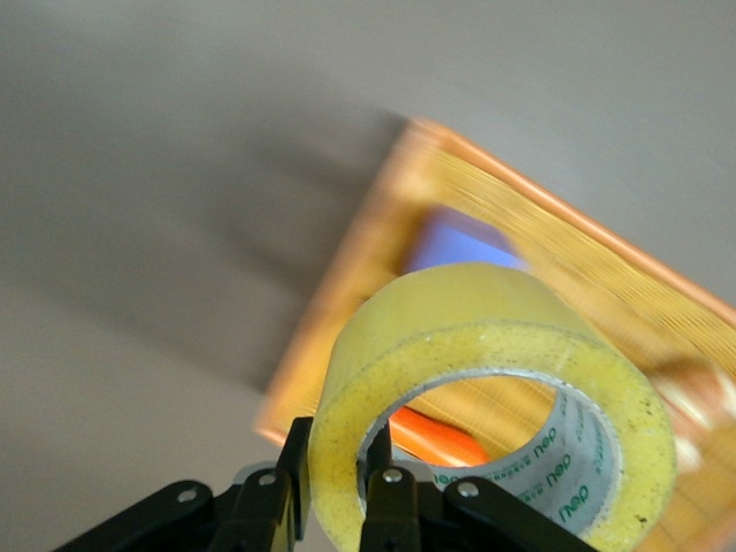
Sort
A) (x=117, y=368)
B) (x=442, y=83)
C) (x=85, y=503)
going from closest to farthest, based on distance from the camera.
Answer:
(x=442, y=83) < (x=117, y=368) < (x=85, y=503)

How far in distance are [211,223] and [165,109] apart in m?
0.098

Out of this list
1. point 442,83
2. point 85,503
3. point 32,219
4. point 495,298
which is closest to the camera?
point 495,298

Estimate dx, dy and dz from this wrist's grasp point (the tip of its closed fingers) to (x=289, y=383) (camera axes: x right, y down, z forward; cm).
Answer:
(-5.3, 2.3, 18.5)

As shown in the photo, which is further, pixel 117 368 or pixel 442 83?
pixel 117 368

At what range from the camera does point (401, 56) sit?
33.9 cm

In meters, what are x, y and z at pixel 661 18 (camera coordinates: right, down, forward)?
(0.213, -0.189, 0.322)

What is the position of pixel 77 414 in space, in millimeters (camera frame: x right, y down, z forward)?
(-300, 140, 450)

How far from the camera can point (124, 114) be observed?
36.4cm

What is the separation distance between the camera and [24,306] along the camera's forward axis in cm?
41.9

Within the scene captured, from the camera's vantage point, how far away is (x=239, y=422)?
44.1 cm

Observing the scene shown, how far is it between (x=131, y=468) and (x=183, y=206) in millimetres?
291

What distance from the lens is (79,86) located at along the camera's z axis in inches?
14.17

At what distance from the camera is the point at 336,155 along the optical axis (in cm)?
36.2

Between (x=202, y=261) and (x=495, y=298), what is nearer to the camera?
(x=495, y=298)

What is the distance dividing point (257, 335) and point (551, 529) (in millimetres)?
349

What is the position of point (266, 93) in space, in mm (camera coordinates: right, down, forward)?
(-83, -147, 353)

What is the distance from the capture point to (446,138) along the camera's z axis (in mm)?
282

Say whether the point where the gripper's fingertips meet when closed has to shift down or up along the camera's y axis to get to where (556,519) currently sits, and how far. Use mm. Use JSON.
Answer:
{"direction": "down", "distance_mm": 19}

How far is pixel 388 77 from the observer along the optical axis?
0.344m

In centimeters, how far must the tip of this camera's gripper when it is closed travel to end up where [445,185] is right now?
23.4

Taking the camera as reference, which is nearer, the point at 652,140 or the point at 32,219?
the point at 652,140

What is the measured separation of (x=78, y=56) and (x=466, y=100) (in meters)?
0.311

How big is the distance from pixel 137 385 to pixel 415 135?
1.166ft

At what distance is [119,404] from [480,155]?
415 mm

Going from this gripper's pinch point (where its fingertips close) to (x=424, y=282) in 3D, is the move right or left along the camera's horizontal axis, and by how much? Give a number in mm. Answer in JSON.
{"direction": "right", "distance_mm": 29}

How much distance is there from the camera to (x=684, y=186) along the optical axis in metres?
0.353
